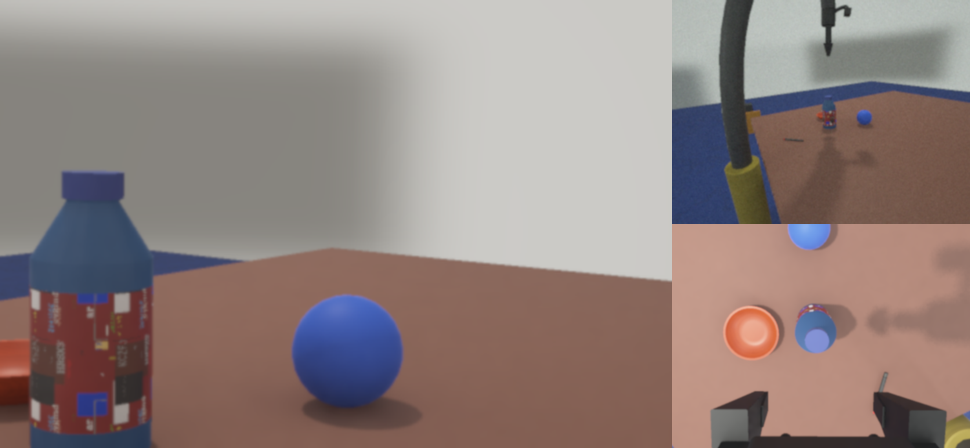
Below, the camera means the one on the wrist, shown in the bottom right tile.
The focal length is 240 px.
The approach depth from the fingertips to the bowl is about 295 millimeters.
My fingers reach the ball once I move 3 millimeters to the left, 151 millimeters up and 224 millimeters forward.
Along where the gripper points, the separation between its tips and the pen is 295 millimeters.
